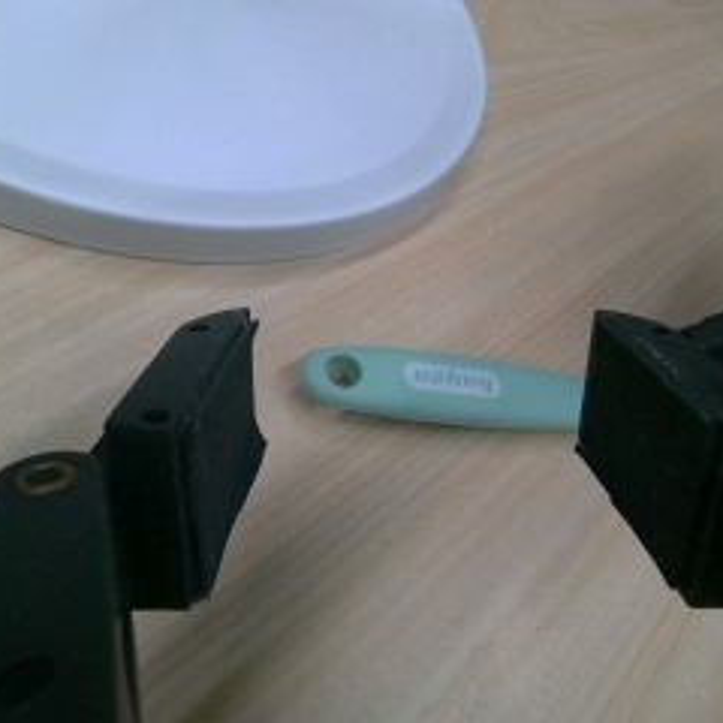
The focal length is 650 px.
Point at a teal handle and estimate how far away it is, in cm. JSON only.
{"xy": [456, 390], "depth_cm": 14.3}
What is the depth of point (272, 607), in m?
0.118
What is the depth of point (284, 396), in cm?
14.1
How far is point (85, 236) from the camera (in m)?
0.138
